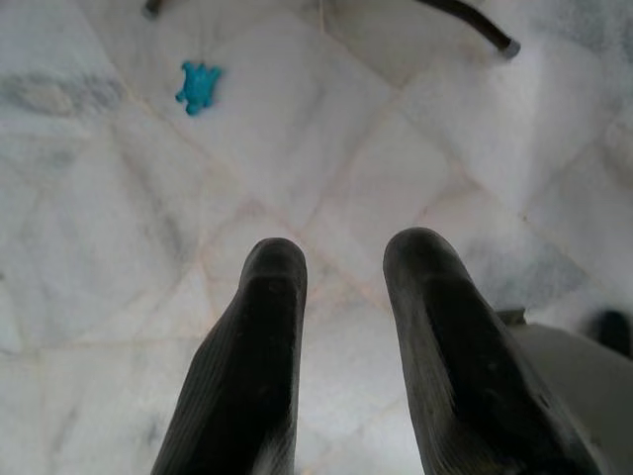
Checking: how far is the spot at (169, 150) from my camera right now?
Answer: 27.8 inches
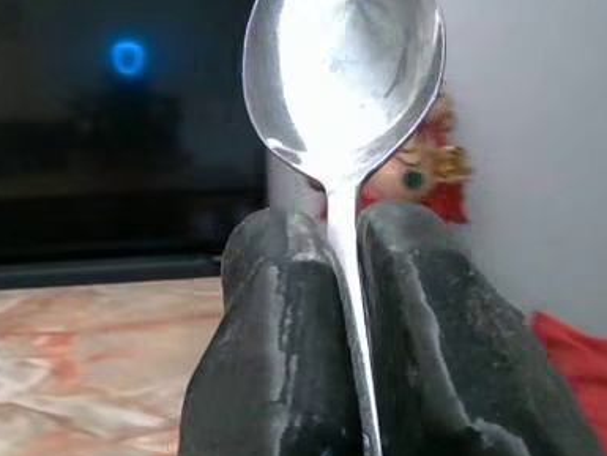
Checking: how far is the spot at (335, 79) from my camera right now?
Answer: 4.8 inches
